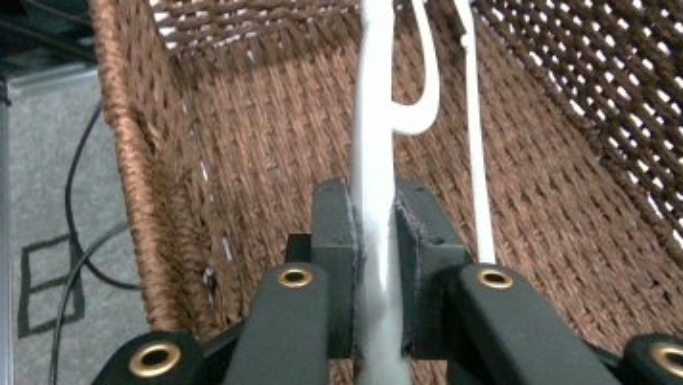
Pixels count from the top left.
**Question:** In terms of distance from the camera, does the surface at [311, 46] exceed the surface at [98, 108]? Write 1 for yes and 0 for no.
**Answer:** 0

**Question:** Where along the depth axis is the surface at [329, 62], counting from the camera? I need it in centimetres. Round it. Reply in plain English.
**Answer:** That's 30 centimetres.

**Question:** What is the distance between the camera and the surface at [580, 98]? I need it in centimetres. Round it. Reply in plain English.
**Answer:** Maybe 28 centimetres.

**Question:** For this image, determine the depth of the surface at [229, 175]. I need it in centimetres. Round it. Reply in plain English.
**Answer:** Approximately 25 centimetres.

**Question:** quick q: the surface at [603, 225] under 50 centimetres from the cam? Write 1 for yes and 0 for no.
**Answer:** 1

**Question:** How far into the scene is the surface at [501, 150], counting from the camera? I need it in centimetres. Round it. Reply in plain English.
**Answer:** The surface at [501, 150] sits about 27 centimetres away.

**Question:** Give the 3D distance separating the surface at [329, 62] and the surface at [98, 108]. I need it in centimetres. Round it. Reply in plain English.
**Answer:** Looks like 90 centimetres.

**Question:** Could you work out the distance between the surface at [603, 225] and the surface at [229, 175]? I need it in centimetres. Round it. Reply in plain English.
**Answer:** It comes to 23 centimetres.

